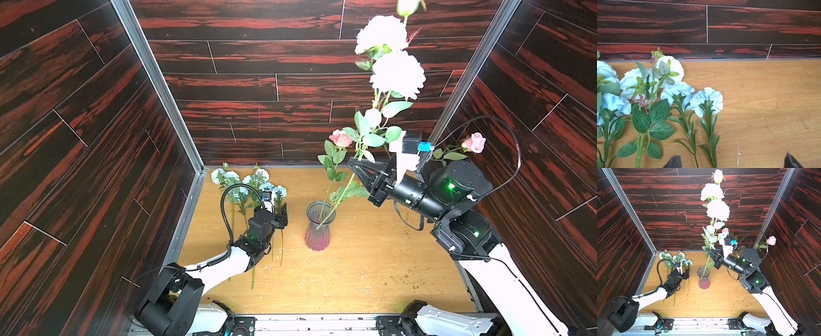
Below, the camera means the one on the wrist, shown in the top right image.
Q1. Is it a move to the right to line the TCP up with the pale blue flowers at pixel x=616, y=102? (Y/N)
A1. N

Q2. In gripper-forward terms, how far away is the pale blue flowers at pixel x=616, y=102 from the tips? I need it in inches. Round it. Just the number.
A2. 6

